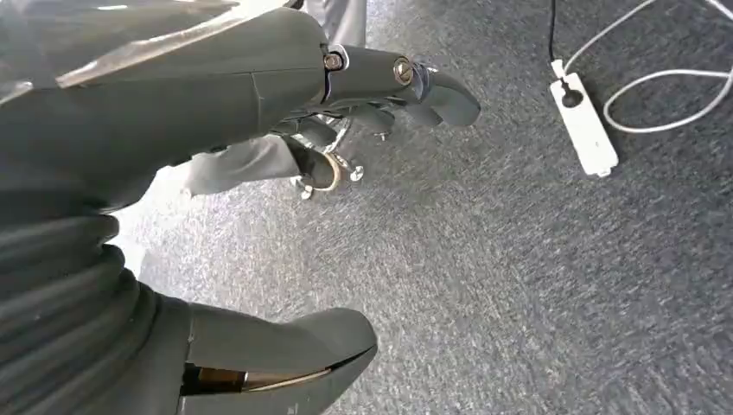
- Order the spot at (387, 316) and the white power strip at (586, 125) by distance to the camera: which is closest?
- the white power strip at (586, 125)
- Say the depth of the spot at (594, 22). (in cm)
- about 77.3 centimeters
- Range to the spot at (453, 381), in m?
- about 0.640 meters
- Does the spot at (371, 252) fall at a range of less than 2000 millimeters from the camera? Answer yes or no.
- yes
